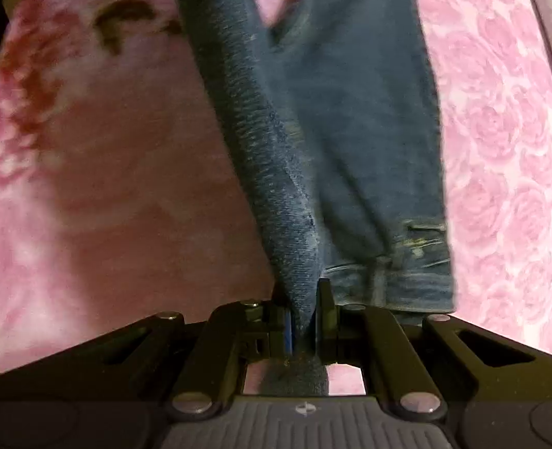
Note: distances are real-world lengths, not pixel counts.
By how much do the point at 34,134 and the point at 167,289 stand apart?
0.557 feet

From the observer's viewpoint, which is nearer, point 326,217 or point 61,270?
point 61,270

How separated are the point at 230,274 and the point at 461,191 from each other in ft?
1.024

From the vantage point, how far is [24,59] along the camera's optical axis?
26.5cm

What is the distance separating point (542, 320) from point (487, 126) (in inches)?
12.82

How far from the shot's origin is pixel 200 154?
322mm

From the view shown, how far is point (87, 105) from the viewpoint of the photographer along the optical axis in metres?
0.287

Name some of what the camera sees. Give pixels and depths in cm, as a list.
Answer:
- pink rose-patterned blanket (506, 121): 51.2 cm

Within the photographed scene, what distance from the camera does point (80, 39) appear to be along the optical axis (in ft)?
0.934

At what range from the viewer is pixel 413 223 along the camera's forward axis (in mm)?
400

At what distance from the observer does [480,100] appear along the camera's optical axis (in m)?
0.492

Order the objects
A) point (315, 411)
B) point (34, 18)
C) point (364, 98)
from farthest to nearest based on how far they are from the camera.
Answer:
point (364, 98) → point (34, 18) → point (315, 411)

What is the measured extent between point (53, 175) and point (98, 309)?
0.369 feet

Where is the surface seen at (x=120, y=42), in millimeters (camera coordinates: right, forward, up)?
(-142, 299, 159)

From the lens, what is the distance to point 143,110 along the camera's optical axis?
0.304 metres

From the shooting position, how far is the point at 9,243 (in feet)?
0.836

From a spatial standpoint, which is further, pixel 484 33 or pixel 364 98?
pixel 484 33

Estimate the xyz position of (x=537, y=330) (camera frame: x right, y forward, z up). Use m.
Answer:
(0.412, 0.496, -0.176)
